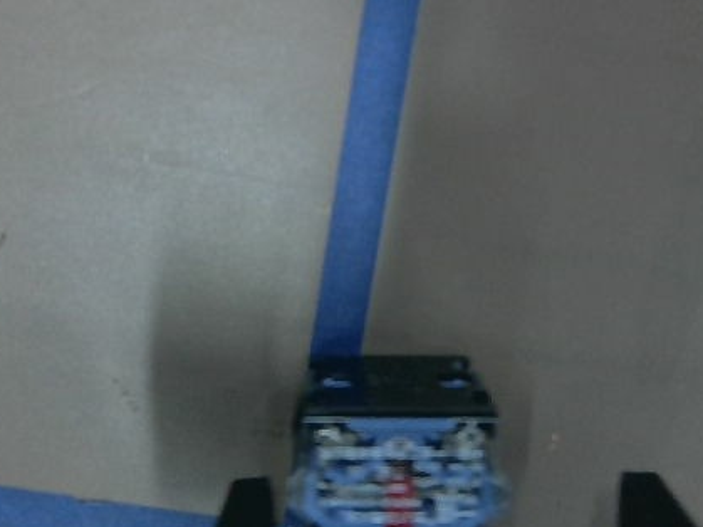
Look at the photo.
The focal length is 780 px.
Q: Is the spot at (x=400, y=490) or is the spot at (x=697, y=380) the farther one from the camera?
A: spot at (x=697, y=380)
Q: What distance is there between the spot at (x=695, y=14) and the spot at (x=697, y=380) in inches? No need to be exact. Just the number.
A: 3
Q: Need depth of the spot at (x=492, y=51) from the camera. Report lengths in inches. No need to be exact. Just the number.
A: 6
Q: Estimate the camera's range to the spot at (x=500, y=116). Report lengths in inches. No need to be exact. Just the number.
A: 6
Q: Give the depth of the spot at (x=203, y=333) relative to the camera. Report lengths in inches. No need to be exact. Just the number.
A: 6
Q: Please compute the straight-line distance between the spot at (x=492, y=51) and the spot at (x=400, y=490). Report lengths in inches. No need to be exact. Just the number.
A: 3
